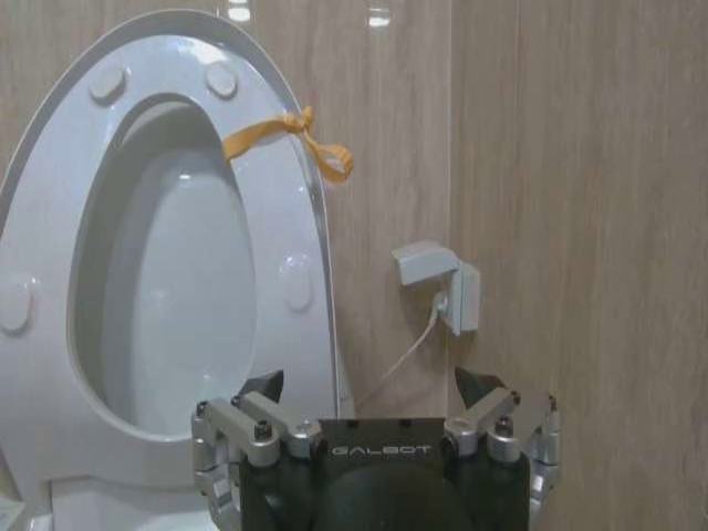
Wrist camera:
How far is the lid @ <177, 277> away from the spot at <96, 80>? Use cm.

roughly 18.2 cm

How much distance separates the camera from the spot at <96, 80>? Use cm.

roughly 38.5 cm

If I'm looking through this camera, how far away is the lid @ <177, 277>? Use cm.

roughly 43.5 cm

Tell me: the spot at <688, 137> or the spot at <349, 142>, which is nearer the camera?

the spot at <688, 137>

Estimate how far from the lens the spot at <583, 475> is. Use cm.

roughly 40.6 cm

